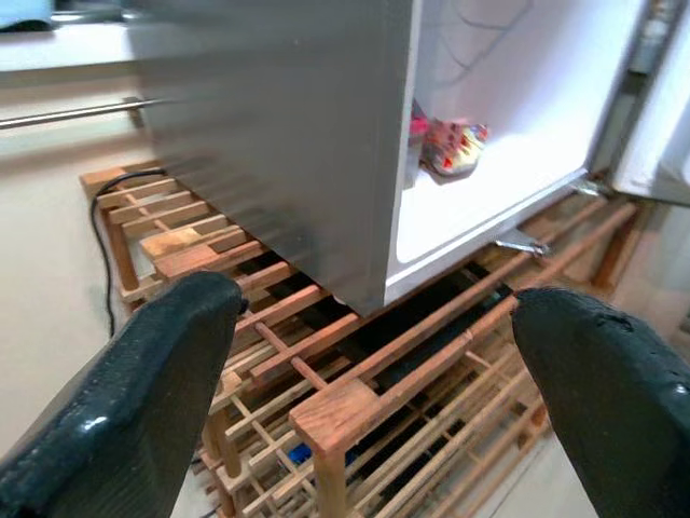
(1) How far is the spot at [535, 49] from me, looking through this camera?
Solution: Close to 52.2 cm.
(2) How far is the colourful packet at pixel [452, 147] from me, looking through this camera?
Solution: Close to 50.2 cm.
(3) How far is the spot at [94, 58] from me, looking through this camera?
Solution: Close to 51.6 cm.
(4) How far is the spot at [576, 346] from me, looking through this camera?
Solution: Close to 8.0 cm.
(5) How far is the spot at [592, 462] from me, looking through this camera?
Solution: Close to 7.7 cm.
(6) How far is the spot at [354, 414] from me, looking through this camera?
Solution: Close to 29.4 cm.
